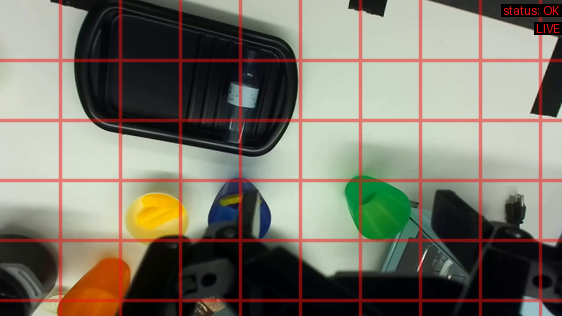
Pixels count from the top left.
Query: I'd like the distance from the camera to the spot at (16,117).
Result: Approx. 40 centimeters
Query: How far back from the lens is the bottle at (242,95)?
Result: Approx. 39 centimeters
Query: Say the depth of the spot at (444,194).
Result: Approx. 15 centimeters
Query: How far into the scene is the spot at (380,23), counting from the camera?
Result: Approx. 42 centimeters
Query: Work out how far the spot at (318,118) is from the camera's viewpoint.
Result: Approx. 45 centimeters
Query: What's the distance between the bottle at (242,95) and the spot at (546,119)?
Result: Approx. 47 centimeters
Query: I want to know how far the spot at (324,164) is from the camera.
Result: Approx. 47 centimeters
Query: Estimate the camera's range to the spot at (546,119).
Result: Approx. 50 centimeters
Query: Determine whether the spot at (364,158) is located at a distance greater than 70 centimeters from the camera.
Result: Nope
